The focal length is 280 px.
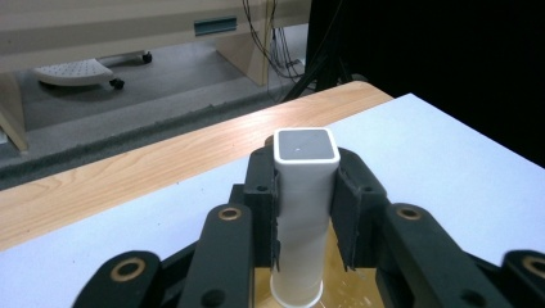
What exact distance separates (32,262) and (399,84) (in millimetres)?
1450

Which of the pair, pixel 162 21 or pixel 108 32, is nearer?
pixel 108 32

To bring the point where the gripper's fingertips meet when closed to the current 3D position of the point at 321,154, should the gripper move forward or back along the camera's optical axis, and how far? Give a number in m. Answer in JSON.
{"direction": "back", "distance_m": 0.018}

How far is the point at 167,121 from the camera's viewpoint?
1362 millimetres

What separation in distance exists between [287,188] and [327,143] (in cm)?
2.2

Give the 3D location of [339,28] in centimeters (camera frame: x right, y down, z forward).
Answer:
(30.0, -56.3, 124.5)

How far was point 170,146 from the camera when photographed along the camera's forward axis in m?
0.358

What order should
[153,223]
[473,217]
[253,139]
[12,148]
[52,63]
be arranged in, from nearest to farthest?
1. [153,223]
2. [473,217]
3. [253,139]
4. [52,63]
5. [12,148]

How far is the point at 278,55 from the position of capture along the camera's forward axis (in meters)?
1.642

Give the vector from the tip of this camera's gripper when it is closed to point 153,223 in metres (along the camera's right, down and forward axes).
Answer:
(-0.118, 0.056, 0.140)

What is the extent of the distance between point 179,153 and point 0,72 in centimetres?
107.4

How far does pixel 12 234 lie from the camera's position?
25.5 centimetres

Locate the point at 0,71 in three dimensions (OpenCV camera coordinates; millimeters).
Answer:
(-947, -289, 966)

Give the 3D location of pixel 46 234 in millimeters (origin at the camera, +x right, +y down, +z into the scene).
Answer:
(-194, 69, 238)

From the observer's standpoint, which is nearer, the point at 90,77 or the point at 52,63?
the point at 52,63

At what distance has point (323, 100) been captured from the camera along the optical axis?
469 millimetres

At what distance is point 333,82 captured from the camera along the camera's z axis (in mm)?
1428

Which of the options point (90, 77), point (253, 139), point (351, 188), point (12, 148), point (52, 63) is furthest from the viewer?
point (90, 77)

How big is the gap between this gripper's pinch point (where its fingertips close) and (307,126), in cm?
30.7

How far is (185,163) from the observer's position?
13.33 inches

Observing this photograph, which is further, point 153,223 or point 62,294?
point 153,223

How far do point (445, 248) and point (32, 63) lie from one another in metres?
1.356

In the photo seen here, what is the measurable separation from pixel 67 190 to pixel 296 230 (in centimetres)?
29.8

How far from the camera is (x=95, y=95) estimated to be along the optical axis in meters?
1.477

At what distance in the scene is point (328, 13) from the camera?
49.84 inches

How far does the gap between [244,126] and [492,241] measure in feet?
1.026

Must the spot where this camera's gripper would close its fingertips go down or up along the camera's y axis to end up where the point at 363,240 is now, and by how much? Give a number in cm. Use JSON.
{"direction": "down", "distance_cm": 1.7}
